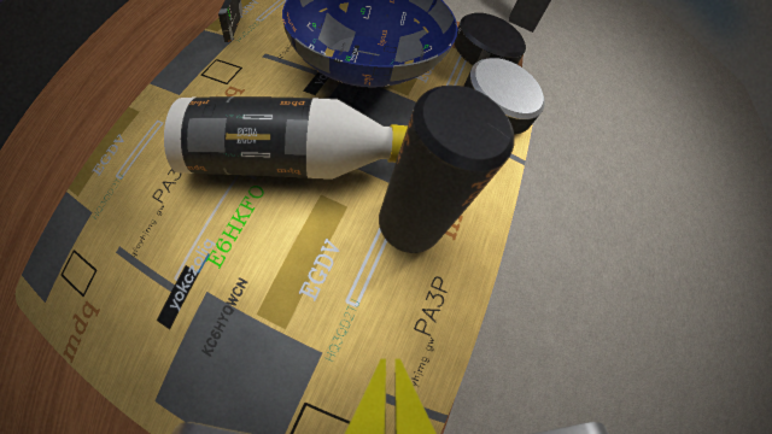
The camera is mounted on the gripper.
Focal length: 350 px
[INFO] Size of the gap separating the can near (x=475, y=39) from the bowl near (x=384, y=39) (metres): 0.039
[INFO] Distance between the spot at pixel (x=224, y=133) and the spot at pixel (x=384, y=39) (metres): 0.226
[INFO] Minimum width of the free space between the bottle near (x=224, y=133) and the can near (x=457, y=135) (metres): 0.014
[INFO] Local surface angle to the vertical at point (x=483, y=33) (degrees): 90
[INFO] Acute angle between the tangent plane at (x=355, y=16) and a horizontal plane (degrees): 45
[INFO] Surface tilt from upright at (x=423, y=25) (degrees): 35
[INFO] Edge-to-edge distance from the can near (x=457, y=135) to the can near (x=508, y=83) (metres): 0.107
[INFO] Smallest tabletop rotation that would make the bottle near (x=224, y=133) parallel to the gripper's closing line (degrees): 0
